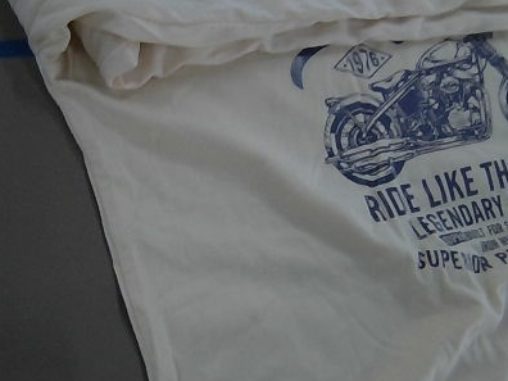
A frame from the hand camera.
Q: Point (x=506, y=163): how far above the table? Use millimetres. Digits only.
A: 0
